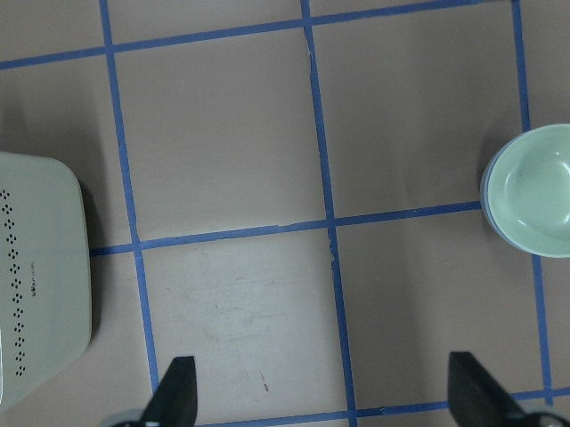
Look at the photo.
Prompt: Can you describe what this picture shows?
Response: A pale green round dish and part of a white container with small holes sit on a grey surface marked with a grid of blue lines, with dark gripper tips at the bottom edge.

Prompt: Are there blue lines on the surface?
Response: Yes, there are.

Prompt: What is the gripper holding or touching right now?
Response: The gripper does not appear to be holding or touching anything.

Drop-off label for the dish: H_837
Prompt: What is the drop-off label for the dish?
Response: H_837

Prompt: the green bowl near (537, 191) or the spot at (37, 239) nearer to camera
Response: Should be the spot at (37, 239).

